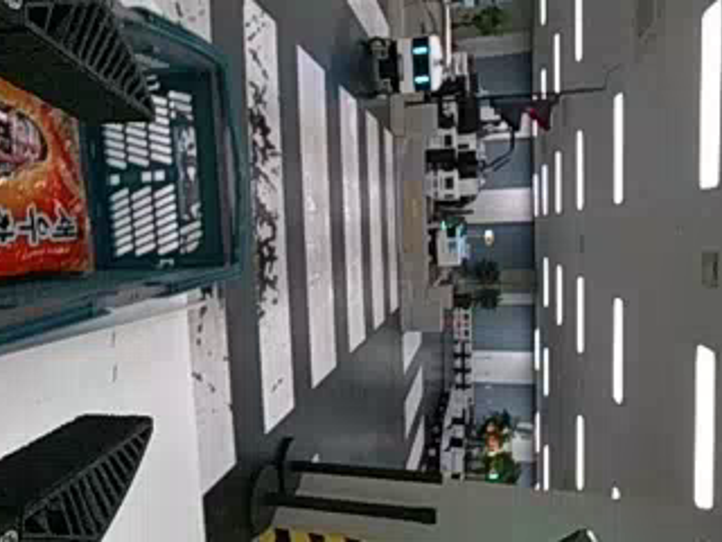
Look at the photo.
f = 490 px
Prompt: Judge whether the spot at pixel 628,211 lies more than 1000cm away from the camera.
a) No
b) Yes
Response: a

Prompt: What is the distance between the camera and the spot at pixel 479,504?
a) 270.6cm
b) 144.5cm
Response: a

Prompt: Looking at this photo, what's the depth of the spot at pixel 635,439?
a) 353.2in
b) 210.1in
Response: b

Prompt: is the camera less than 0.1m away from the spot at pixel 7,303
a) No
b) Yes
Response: a

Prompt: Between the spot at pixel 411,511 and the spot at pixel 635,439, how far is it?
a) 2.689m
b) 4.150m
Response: b

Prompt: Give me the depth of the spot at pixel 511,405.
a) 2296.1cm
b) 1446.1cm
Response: b

